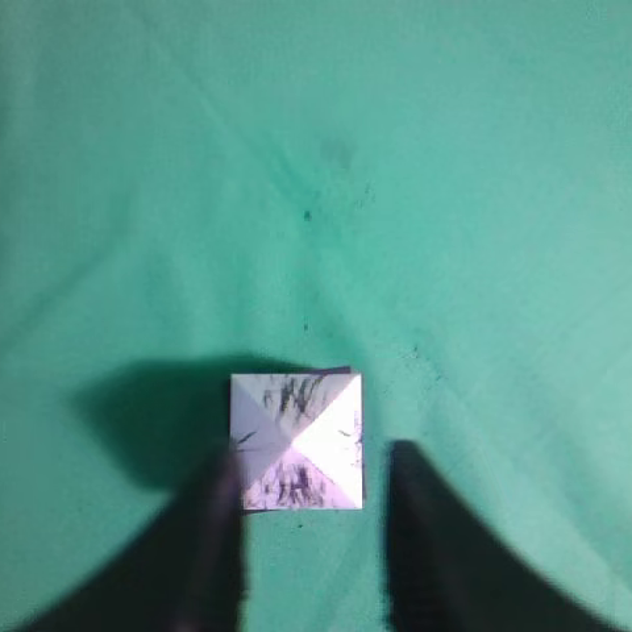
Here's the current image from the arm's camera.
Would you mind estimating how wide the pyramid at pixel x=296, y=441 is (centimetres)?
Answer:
Roughly 5.8 cm.
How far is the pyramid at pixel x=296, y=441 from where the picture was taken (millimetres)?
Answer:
292 mm from the camera.
